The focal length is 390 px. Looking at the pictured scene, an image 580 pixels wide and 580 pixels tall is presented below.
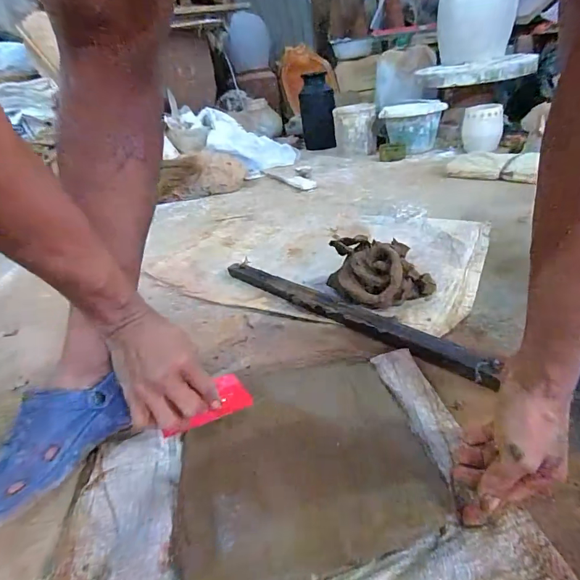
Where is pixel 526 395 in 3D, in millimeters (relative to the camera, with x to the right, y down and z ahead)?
(186, 83, 292)

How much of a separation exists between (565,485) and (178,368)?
0.40m

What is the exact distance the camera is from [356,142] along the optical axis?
5.061ft

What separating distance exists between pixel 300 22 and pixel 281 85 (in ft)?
1.80

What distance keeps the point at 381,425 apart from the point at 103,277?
33.3 centimetres

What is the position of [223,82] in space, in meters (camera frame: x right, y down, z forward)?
(-0.353, -1.122, 2.154)

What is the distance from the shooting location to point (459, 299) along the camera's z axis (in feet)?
2.06

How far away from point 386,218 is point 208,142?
3.024ft

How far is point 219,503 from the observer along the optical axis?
1.282ft

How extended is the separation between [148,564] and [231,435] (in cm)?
14.6

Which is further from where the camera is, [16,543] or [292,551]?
[16,543]

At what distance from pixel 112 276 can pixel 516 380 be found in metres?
0.39

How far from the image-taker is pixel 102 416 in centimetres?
45.9

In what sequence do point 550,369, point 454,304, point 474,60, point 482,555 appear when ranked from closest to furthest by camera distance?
point 550,369
point 482,555
point 454,304
point 474,60

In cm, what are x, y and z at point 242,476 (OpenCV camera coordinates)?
(-5.0, 19.9, 41.2)

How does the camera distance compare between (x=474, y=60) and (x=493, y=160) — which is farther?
(x=474, y=60)

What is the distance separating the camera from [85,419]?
1.470 feet

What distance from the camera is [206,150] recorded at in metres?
1.54

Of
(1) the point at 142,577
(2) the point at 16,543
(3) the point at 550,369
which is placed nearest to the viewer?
(3) the point at 550,369

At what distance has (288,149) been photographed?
1683 mm

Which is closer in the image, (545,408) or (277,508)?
(545,408)

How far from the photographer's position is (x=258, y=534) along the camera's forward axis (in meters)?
0.36

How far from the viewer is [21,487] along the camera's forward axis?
1.311ft
